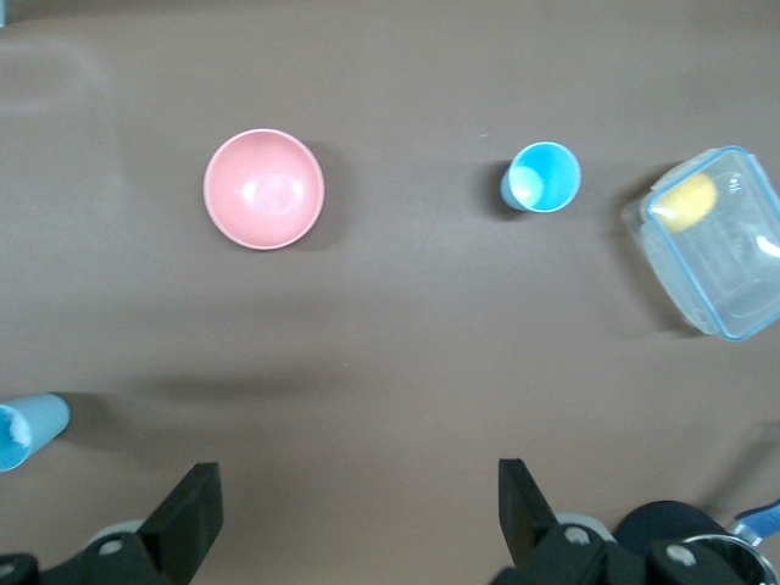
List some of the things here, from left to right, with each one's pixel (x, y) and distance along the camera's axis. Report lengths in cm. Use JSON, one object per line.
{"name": "blue plastic cup", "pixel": [27, 423], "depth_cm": 52.0}
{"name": "pink bowl", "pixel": [263, 189], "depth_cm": 57.5}
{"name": "blue plastic cup", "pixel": [544, 177], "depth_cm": 58.0}
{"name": "yellow object", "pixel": [686, 204], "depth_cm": 53.2}
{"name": "clear plastic container", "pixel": [708, 229], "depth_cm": 54.7}

